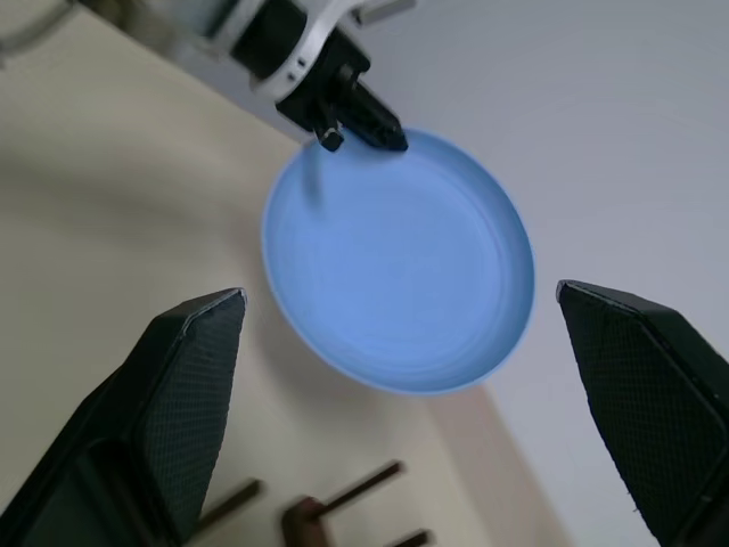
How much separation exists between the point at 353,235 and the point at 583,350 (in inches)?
10.01

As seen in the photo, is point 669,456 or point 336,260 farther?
point 336,260

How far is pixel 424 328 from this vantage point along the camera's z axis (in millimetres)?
328

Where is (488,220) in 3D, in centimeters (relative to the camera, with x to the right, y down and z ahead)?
(10.4, -4.2, 36.4)

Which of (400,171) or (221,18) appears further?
(400,171)

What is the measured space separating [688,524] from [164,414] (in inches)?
3.02

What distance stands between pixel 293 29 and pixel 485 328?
9.37 inches

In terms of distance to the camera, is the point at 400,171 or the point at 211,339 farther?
the point at 400,171

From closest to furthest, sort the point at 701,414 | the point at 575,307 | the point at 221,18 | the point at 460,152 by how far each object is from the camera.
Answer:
the point at 701,414
the point at 575,307
the point at 221,18
the point at 460,152

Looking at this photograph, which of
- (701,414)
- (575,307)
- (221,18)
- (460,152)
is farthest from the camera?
(460,152)

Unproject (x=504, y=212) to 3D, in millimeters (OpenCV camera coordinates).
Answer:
(116, -48, 361)

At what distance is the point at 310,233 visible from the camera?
1.078ft

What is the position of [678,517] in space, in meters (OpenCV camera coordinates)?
(0.047, 0.036, 0.066)

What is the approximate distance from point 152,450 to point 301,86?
10.57 inches

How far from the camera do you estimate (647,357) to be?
0.071 metres

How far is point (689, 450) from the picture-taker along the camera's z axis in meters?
0.062

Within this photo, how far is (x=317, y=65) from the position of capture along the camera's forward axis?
283mm

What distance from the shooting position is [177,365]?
0.067m

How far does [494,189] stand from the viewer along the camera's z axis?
36.2 centimetres

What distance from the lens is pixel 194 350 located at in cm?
7.3

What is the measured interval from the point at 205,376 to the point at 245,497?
0.133 m

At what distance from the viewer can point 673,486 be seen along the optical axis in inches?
2.61

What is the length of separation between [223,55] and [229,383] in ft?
0.788
